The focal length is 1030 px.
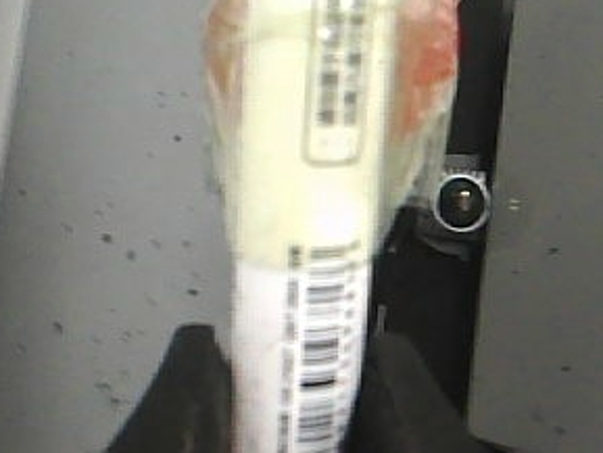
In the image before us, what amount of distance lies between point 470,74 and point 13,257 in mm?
482

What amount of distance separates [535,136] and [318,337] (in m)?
0.705

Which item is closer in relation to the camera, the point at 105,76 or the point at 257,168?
the point at 257,168

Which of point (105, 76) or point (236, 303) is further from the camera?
point (105, 76)

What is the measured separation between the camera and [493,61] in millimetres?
903

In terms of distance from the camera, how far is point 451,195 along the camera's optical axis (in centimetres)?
86.7

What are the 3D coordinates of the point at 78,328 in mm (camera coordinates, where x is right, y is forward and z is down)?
(-221, 1033, 100)

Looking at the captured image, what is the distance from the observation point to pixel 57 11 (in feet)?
3.369

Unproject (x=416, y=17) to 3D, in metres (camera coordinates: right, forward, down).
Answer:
(0.012, 0.105, -0.022)

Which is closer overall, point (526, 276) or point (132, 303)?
point (526, 276)

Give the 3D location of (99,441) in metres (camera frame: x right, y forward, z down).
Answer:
(-0.198, 1.037, 0.208)

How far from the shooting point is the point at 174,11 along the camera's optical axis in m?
1.032

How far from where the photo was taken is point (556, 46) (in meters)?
0.767

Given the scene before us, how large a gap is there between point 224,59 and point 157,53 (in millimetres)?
953

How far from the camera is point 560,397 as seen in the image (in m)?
0.721

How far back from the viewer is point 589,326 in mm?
693

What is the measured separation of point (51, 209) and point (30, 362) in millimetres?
149

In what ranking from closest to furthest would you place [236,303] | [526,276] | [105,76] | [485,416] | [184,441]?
[184,441] → [236,303] → [526,276] → [485,416] → [105,76]

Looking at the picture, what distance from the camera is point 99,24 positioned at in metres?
1.029

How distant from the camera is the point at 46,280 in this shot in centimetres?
103.0

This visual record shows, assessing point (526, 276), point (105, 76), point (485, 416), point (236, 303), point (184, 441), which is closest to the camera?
point (184, 441)

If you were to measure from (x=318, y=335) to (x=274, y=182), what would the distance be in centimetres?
1.7
